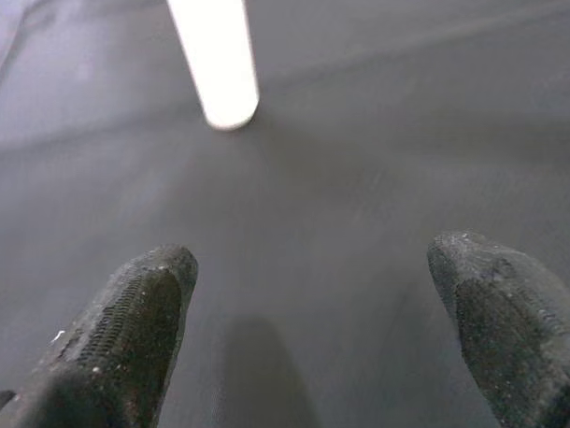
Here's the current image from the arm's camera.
1. Could you check if the spot at (267,393) is closer to the camera than 2 inches?
no
2. Give the range difference of the spot at (85,203) relative to the spot at (444,282). Measure in inches. Tell me briefly.
4.2 inches.
3. Depth order question: does the spot at (343,235) come after the spot at (470,249) going away from the camera?
yes
4. For this image, determine the depth of the spot at (420,52). Measure in inches. Tell me briefly.
Roughly 8.9 inches.
